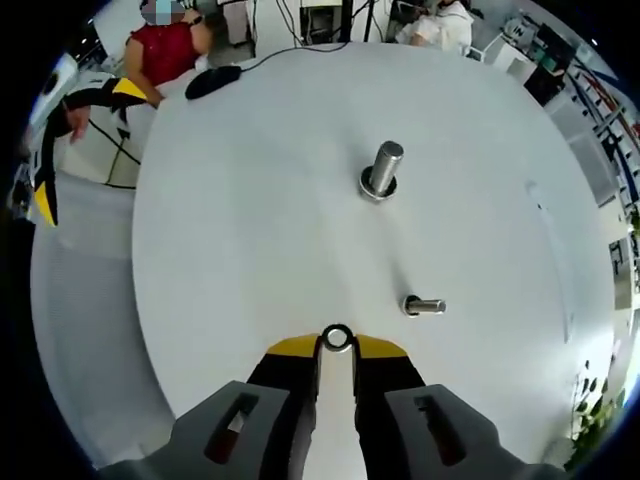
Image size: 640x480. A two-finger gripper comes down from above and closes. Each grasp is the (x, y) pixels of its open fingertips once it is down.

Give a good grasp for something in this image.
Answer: [[361, 162], [405, 181]]

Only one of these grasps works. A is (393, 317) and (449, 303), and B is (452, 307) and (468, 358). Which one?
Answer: A

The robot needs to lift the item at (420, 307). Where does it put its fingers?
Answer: [[397, 325], [444, 288]]

